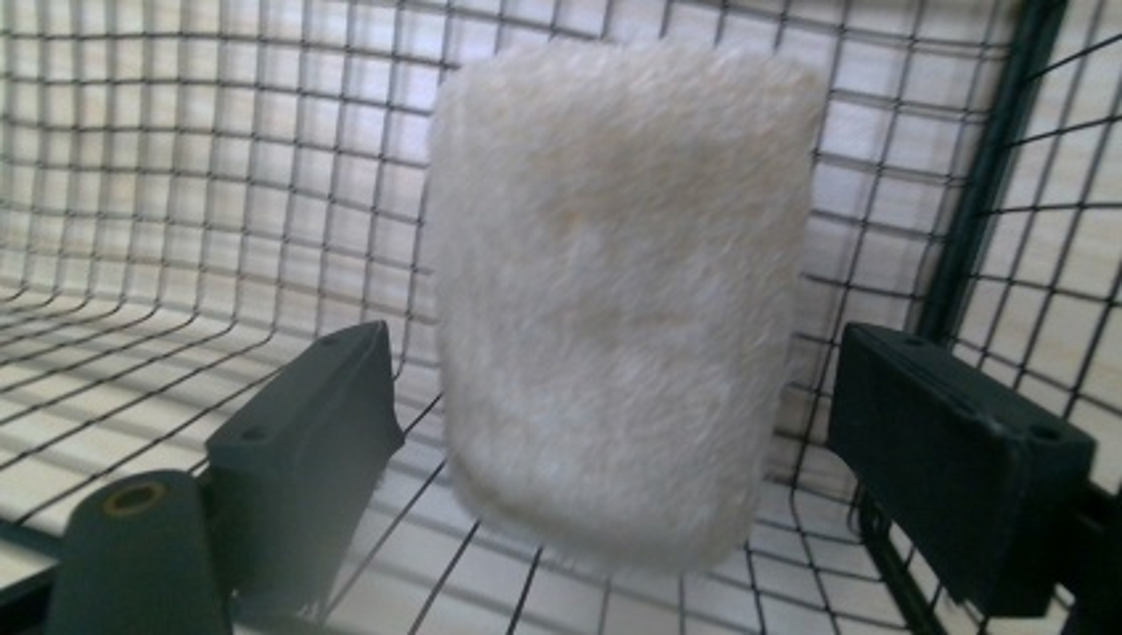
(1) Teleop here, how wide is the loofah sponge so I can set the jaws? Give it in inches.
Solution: Edge to edge, the loofah sponge spans 2.1 in.
